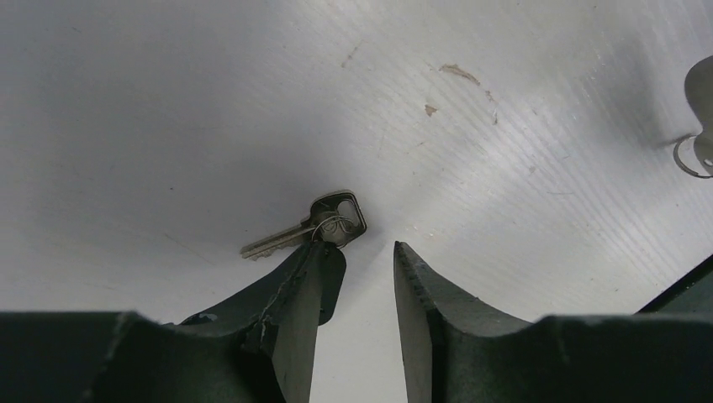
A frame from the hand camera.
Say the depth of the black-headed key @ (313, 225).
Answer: Around 15.0 centimeters.
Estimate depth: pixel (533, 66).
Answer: It's 13.6 centimeters away.
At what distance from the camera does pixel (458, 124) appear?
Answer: I'd estimate 14.2 centimeters.
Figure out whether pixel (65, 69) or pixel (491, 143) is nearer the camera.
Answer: Pixel (65, 69), I think.
